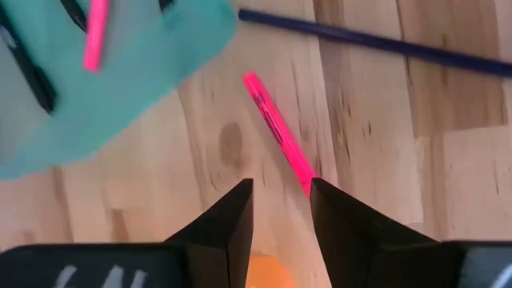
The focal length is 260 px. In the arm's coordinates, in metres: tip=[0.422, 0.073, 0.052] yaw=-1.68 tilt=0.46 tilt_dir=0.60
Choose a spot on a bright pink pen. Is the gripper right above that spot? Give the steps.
Bright pink pen: at (275, 127)
Going straight down, the gripper lands at: (304, 173)
Offset right in the picture ≈ -0.017 m
Offset up in the picture ≈ 0.027 m
Picture right, in the arm's axes = (cos(yaw), sin(yaw)) = (cos(-1.68), sin(-1.68)) = (-0.109, -0.994)
Picture up, in the arm's axes = (-sin(yaw), cos(yaw)) = (0.994, -0.109)
Move = offset right × picture right + offset up × picture up = -0.017 × (-0.109, -0.994) + 0.027 × (0.994, -0.109) = (0.029, 0.014) m
Target = tip + move = (0.422, 0.073) + (0.029, 0.014) = (0.451, 0.087) m
Length of the move = √(0.029² + 0.014²) = 0.032 m
Lined up (within 0.02 m)? 0.032 ≥ 0.02, so no
